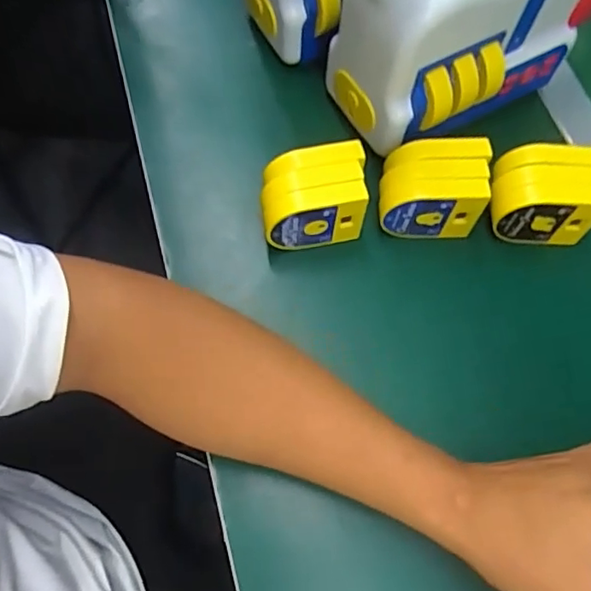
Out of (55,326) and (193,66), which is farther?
(193,66)

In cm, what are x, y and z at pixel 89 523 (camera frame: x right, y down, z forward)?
(-16.5, 18.3, 44.9)

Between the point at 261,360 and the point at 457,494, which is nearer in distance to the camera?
the point at 457,494

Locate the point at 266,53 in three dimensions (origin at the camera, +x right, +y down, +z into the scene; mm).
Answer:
(-26, -219, 508)

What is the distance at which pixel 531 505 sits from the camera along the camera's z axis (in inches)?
11.36

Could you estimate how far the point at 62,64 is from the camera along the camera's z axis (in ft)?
2.30

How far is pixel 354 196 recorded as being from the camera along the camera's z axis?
386 millimetres

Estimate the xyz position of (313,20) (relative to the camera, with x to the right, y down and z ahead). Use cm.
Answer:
(1.4, -22.2, 45.5)

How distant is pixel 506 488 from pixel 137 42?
1.679 feet

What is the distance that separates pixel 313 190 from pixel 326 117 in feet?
0.37

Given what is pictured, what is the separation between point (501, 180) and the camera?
1.365 ft

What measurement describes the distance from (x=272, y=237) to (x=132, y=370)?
141mm

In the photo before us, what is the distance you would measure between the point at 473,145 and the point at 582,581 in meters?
0.28

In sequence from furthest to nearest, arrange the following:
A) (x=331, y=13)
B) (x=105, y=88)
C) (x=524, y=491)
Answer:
(x=105, y=88)
(x=331, y=13)
(x=524, y=491)

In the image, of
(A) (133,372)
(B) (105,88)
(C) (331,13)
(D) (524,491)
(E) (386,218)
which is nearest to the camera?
(D) (524,491)

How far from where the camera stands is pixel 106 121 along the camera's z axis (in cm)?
76.5

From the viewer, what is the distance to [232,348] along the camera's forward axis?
0.33 meters

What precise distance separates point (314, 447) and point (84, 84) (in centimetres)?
60.1

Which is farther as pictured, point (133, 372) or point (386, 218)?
point (386, 218)

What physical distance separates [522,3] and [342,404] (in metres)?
0.29

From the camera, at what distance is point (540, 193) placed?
40.2 cm

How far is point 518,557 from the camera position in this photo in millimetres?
282

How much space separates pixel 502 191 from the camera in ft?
1.36
